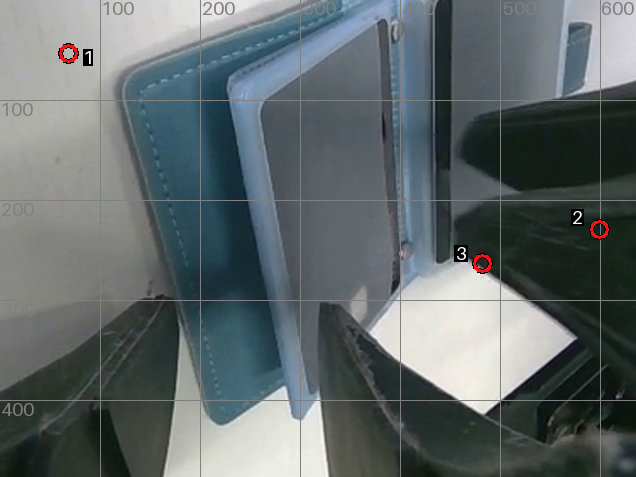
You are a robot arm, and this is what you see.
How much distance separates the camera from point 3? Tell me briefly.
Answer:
Maybe 5.8 inches.
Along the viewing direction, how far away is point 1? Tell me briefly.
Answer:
Around 4.8 inches.
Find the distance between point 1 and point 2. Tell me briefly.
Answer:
Roughly 4.3 inches.
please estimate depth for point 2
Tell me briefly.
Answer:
Roughly 5.4 inches.
